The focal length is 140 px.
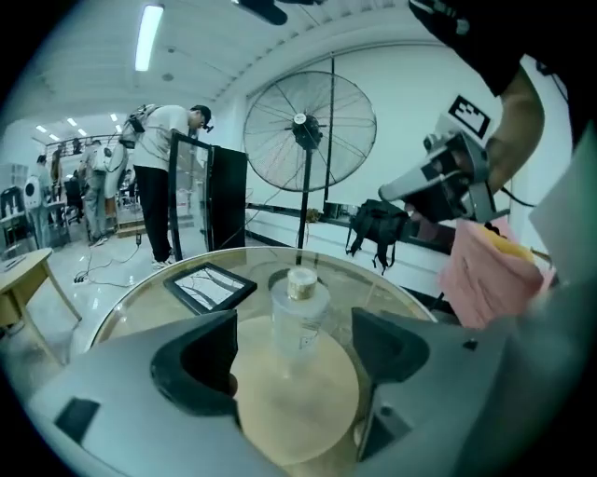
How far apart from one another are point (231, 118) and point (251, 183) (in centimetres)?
155.9

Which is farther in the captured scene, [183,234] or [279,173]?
[183,234]

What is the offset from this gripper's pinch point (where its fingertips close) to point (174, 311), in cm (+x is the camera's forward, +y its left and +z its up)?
(5.7, 20.4, -6.3)

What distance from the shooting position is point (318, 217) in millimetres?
1633

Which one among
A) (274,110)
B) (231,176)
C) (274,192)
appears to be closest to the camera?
(274,110)

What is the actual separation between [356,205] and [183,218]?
1588 mm

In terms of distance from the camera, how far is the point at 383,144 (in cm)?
108.2

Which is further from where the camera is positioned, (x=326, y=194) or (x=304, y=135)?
(x=326, y=194)

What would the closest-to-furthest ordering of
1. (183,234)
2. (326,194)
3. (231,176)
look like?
1. (183,234)
2. (231,176)
3. (326,194)

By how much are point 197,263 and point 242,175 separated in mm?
1269

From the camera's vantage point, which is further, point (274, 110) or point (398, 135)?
point (398, 135)

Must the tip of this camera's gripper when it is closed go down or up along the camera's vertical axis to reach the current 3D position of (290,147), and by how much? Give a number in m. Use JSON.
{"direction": "up", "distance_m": 0.588}

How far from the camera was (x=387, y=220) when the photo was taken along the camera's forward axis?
3.215 ft

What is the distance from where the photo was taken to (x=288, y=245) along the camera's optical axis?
1743 mm

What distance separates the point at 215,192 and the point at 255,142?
69.5 centimetres

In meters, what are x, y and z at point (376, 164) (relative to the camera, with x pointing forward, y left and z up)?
(1.174, -0.760, 0.724)

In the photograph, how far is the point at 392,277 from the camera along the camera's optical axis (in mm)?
1086

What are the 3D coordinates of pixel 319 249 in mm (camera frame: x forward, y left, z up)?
(1466, -225, -110)

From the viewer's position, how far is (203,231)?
1178 mm

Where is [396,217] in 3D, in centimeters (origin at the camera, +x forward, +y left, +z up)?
(96.0, -76.7, 16.5)

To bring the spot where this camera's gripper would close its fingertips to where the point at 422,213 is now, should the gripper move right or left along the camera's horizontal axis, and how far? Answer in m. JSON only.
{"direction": "right", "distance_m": 0.170}

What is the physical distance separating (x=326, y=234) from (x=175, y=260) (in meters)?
1.377

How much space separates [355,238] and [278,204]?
48.96 inches

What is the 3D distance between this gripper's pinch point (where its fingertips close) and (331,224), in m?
1.521

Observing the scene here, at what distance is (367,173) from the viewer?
49.22 inches

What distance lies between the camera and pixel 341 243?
51.85 inches

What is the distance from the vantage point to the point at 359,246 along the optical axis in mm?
1145
